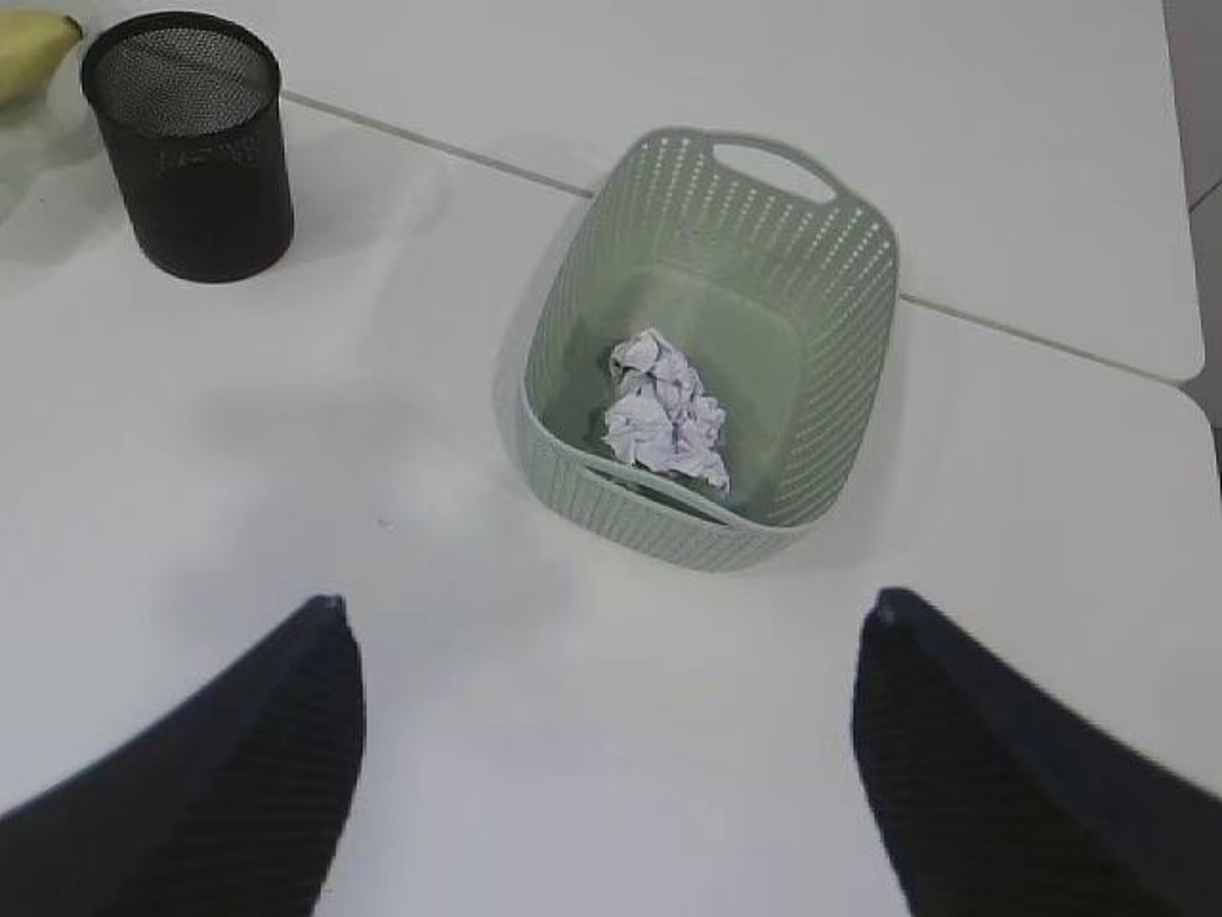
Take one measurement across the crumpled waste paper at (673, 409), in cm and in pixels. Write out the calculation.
True span: about 5.5 cm
Endpoints: (611, 403), (725, 414)
Span in the image = sqrt((725 - 611)^2 + (414 - 403)^2) = 115 px
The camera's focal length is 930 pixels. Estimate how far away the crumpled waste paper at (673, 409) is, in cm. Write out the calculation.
Distance = focal length * true span / span in the image = 930 * 5.5 / 115 = 44.5 cm
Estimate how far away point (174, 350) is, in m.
0.470
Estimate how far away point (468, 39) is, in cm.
62.0
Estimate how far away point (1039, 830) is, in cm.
7.5
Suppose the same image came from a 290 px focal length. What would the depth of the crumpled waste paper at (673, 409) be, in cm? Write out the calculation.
Distance = focal length * true span / span in the image = 290 * 5.5 / 115 = 13.9 cm
